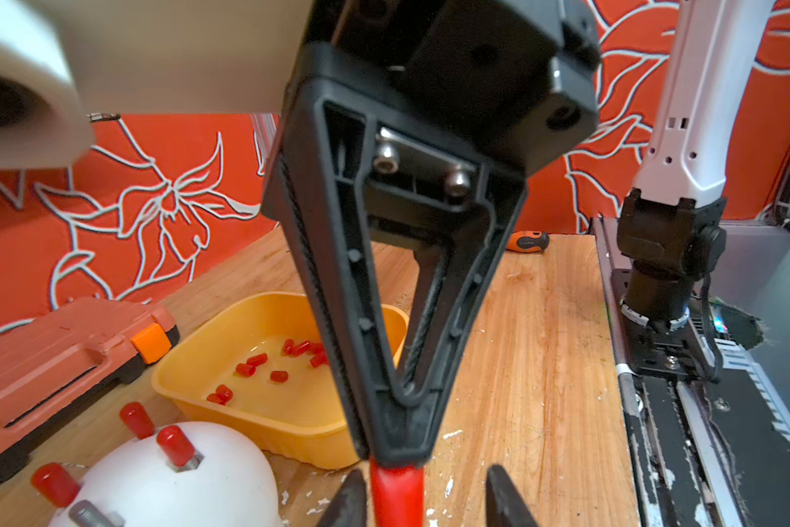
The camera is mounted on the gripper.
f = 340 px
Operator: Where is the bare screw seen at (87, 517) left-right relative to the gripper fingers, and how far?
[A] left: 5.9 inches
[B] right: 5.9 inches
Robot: A
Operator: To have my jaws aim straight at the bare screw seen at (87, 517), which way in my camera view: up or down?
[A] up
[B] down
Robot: B
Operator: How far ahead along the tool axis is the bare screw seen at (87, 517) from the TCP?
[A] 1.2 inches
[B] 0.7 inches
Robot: A
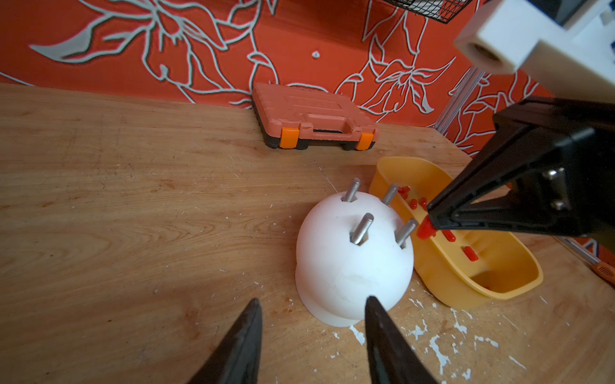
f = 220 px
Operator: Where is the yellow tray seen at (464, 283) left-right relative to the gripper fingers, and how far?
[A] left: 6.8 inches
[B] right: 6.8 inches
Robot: B
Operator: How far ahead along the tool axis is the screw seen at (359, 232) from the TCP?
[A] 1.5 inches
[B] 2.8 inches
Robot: B
